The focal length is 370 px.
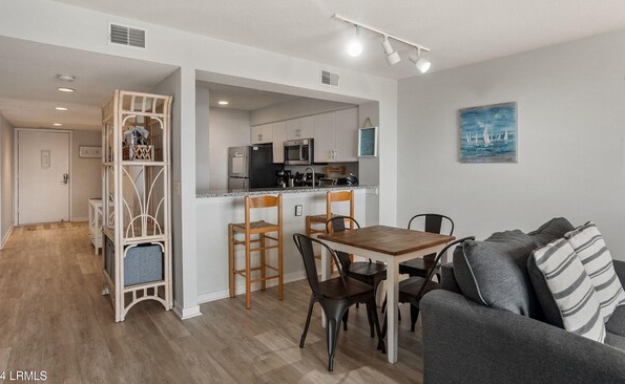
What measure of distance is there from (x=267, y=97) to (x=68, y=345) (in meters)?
4.06

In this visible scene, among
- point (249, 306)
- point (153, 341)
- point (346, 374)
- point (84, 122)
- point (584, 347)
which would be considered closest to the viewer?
point (584, 347)

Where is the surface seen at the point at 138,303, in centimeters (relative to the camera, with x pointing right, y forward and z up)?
(-165, 350, -105)

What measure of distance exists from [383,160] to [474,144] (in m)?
1.10

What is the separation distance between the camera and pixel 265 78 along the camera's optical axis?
12.0 feet

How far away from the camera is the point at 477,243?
170 cm

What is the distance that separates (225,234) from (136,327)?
1.14 meters

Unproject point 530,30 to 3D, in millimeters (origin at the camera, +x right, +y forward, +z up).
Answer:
(1843, 3163, 1362)

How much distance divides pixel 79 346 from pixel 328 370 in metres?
1.80

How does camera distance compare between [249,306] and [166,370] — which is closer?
[166,370]

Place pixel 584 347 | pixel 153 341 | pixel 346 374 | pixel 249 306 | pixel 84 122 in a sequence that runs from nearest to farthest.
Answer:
pixel 584 347, pixel 346 374, pixel 153 341, pixel 249 306, pixel 84 122

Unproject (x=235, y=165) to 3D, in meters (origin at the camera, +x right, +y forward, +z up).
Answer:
(-1.33, 6.43, 0.47)

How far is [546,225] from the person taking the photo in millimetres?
2524

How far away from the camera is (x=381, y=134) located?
4765mm

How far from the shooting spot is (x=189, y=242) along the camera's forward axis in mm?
3263

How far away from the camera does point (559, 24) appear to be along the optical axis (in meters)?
3.03

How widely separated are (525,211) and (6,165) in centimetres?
826

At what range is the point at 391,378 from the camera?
228cm

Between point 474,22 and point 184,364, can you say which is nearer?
point 184,364

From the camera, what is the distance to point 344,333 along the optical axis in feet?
9.48

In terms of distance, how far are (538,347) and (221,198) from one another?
292 centimetres

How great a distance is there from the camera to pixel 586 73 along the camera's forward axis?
11.0ft

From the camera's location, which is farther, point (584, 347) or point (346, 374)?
point (346, 374)
